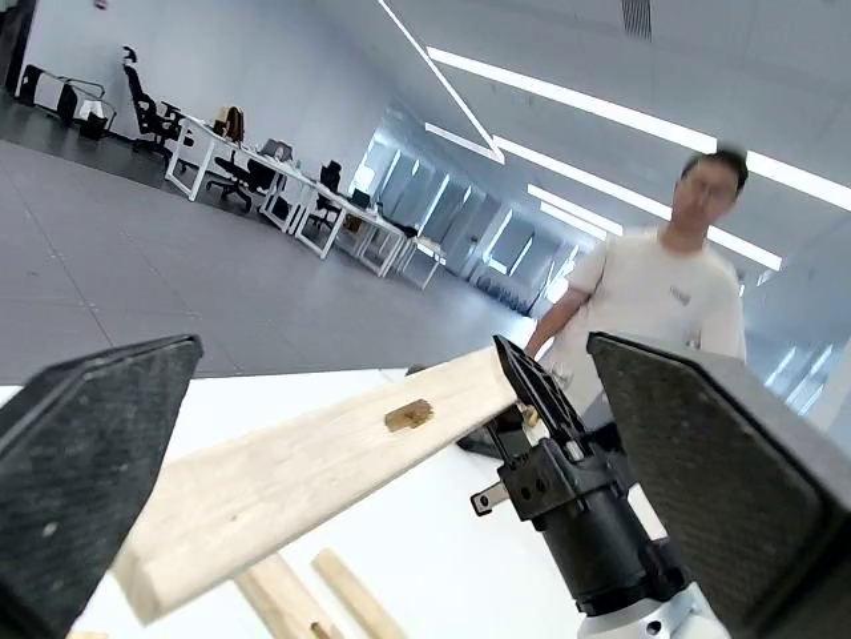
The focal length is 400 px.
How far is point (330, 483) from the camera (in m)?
0.146
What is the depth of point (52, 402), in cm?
5.5
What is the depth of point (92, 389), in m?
0.062
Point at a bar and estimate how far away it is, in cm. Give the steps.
Position in the image: (319, 466)
Edge pixels: (280, 423), (333, 515)
Apparent size = √((333 - 280)² + (515 - 423)²) = 106 px
Real size ≈ 3.9 cm
Depth = focal length × real size / apparent size = 400 × 3.9 / 106 = 14.7 cm
